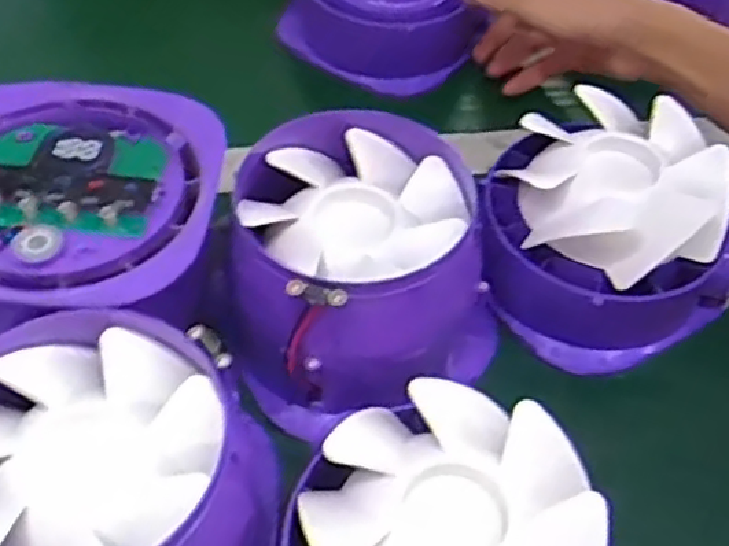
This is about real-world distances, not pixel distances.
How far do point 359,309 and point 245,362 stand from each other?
87mm

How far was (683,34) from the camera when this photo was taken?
0.506 metres

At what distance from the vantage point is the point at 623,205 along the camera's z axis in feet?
1.440

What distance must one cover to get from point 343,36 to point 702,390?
321 millimetres

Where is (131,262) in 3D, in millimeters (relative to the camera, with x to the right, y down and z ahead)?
(-101, -4, 384)

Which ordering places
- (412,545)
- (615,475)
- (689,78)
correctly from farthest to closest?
(689,78) > (615,475) > (412,545)

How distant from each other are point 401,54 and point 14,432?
1.209ft

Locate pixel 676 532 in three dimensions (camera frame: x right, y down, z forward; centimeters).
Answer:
(14.4, 12.0, 41.1)

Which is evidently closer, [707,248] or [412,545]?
[412,545]

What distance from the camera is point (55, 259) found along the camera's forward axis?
1.238 feet

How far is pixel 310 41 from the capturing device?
24.29 inches

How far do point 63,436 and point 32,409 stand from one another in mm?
17

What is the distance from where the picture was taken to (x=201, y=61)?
105.3cm

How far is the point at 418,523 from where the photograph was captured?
1.086ft

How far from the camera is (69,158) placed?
41.4 cm

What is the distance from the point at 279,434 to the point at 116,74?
74.6cm

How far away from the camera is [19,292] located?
0.362m

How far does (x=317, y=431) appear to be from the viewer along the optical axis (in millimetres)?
436

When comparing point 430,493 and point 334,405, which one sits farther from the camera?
point 334,405

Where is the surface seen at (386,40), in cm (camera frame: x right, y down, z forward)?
(1.5, -15.5, 59.1)

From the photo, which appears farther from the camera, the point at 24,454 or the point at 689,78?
the point at 689,78

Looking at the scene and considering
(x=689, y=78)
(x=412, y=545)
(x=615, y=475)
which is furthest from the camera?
(x=689, y=78)

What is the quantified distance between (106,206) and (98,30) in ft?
2.240
